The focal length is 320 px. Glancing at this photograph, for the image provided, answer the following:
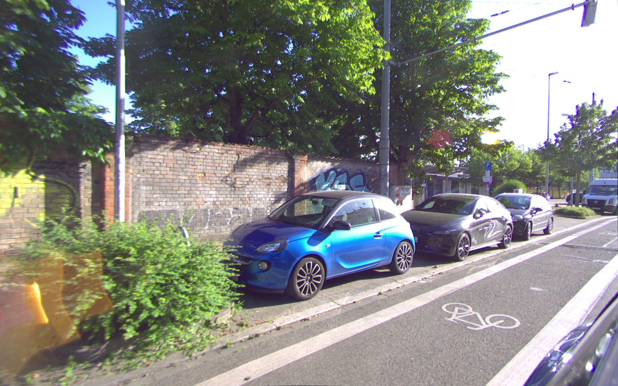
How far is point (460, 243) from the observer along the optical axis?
6953 millimetres

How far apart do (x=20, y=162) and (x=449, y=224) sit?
8094mm

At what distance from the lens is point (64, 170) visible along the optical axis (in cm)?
560

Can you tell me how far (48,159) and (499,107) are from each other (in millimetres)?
15034

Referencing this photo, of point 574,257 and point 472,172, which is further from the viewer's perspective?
point 472,172

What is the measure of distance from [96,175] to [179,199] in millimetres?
1594

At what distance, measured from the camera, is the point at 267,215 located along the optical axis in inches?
227

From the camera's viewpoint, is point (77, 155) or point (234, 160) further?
point (234, 160)

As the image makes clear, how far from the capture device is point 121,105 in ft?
19.2

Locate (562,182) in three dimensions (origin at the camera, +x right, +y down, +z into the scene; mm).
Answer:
(54560, -1463, 67670)

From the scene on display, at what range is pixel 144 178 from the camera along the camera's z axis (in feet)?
21.2

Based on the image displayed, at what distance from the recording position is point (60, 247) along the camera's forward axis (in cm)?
373

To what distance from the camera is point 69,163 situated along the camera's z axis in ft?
18.7

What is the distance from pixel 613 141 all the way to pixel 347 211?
2106 cm

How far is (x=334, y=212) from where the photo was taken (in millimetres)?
4974

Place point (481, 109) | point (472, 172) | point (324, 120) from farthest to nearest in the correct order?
point (472, 172) → point (481, 109) → point (324, 120)

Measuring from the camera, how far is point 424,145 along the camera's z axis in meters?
14.1

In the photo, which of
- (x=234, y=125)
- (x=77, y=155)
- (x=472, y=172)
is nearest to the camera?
(x=77, y=155)

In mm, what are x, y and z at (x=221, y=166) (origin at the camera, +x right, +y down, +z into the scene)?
(-1973, -519, 7556)

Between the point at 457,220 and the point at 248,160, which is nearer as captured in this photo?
the point at 457,220

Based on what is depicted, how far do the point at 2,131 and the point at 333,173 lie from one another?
24.7 feet

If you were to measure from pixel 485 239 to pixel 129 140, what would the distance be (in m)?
8.25

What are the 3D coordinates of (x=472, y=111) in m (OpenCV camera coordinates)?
(7.69, -3.41, 14.64)
